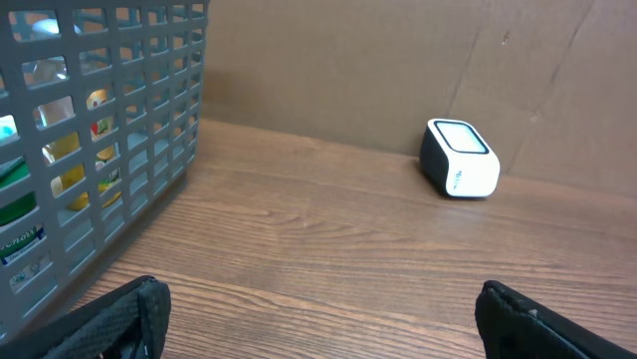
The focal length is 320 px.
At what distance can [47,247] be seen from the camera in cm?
20.2

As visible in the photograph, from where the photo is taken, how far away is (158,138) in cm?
30.4

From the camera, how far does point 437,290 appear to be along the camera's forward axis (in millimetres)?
333

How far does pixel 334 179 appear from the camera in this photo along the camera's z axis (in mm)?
506

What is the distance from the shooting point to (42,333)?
0.200ft

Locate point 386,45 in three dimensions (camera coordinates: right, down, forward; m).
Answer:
(0.113, -0.227, 0.543)

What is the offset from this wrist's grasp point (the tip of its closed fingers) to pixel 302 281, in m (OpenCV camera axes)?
(-0.016, 0.066, 0.223)

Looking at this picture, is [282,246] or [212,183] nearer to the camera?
[282,246]

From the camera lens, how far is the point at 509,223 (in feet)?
1.52

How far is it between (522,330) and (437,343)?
0.773 ft

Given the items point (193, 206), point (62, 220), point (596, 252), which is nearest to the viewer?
point (62, 220)

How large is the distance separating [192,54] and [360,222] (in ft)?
0.92

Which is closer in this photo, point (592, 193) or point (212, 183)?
point (212, 183)

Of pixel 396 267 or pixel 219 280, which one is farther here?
pixel 396 267

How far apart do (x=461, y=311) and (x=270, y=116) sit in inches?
18.71

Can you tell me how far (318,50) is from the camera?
56.7cm

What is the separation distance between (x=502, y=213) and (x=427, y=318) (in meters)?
0.26

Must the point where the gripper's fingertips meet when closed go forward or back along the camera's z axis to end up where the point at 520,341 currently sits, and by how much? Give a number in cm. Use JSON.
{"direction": "back", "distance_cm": 1.8}

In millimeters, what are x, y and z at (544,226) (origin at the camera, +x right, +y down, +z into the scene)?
(329, 68, 468)

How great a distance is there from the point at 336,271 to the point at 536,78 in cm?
47.6

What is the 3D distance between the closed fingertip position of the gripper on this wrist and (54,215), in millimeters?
197

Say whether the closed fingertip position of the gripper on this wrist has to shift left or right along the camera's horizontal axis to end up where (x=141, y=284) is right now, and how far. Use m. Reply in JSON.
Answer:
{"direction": "left", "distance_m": 0.047}

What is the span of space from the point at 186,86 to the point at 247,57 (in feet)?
0.93

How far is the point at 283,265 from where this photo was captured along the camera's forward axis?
33.3 cm

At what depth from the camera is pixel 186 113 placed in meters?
0.35

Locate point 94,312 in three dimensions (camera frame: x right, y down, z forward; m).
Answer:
(-0.049, 0.029, 0.069)

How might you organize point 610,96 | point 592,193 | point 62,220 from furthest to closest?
point 592,193 → point 610,96 → point 62,220
